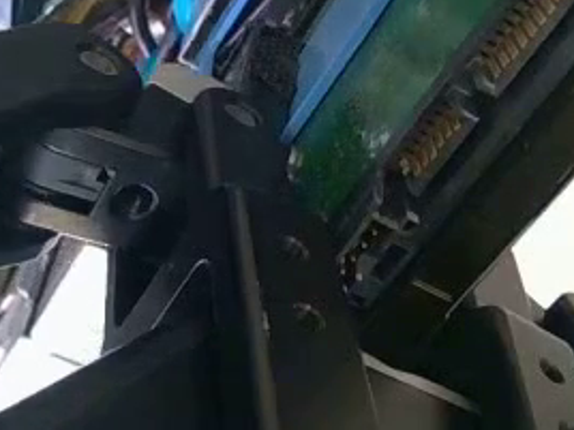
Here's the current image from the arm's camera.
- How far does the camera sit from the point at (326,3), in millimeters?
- around 142 millimeters
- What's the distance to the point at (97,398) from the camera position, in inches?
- around 2.9 inches
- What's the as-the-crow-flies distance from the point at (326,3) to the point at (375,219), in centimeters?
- around 5.2 centimeters
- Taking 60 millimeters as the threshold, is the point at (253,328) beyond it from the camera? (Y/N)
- Y
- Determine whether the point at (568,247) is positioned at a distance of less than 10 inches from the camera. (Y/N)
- N
